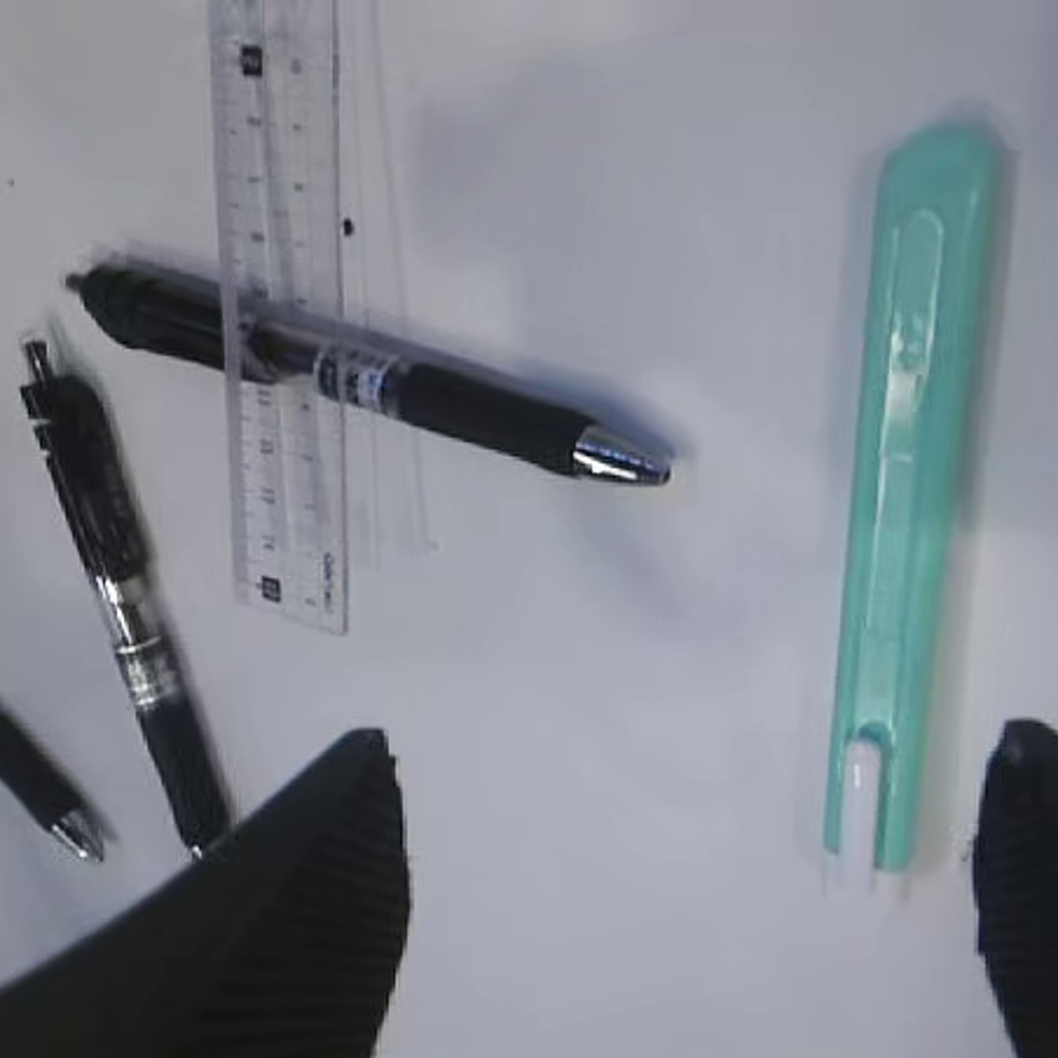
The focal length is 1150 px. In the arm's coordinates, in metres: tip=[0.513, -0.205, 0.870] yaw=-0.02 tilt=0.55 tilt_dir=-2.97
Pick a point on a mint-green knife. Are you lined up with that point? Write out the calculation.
Mint-green knife: pixel (914, 483)
Spot straight below the gripper: (909, 489)
Gap right in the image ≈ 0.001 m
Gap up in the image ≈ 0.001 m
Image right, in the arm's axes = (cos(yaw), sin(yaw)) = (cos(-0.02), sin(-0.02)) = (1.000, -0.020)
Image up, in the arm's axes = (-sin(yaw), cos(yaw)) = (0.020, 1.000)
Move = gap right × image right + gap up × image up = 0.001 × (1.000, -0.020) + 0.001 × (0.020, 1.000) = (0.001, 0.001) m
New position = tip + move = (0.513, -0.205) + (0.001, 0.001) = (0.514, -0.204) m
Distance to move = √(0.001² + 0.001²) = 0.001 m
Lined up (within 0.02 m)? 0.001 < 0.02, so yes
